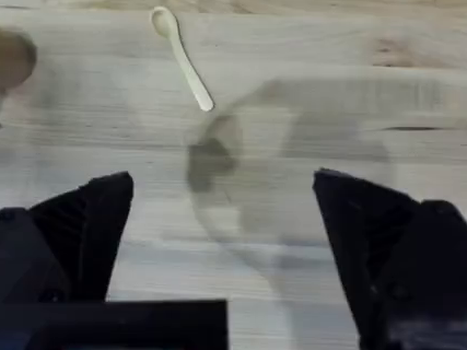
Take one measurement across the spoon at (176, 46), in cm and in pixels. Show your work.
Real size ≈ 11.3 cm
Opposite edges: (156, 6), (209, 110)
Size in the image = √((209 − 156)² + (110 − 6)²) = 117 px
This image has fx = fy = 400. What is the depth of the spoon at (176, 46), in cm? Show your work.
Depth = focal length × real size / size in the image = 400 × 11.3 / 117 = 38.6 cm
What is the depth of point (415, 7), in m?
0.378
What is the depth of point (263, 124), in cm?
39.3
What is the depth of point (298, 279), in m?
0.407
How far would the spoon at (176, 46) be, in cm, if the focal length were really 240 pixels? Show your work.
Depth = focal length × real size / size in the image = 240 × 11.3 / 117 = 23.2 cm
